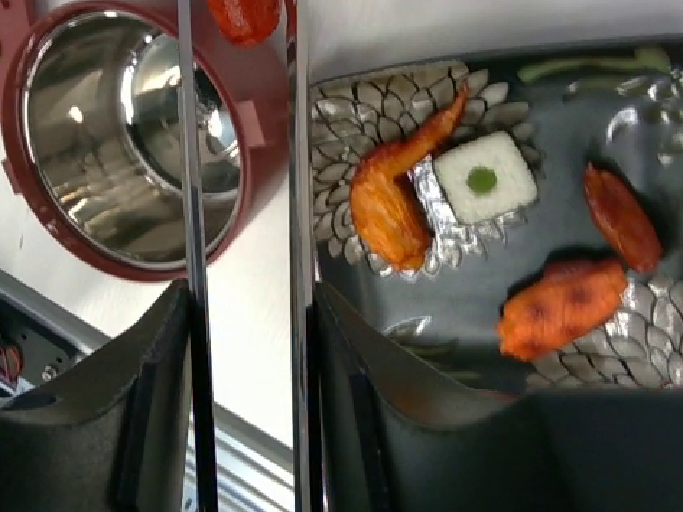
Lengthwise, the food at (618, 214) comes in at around 5.8 cm.
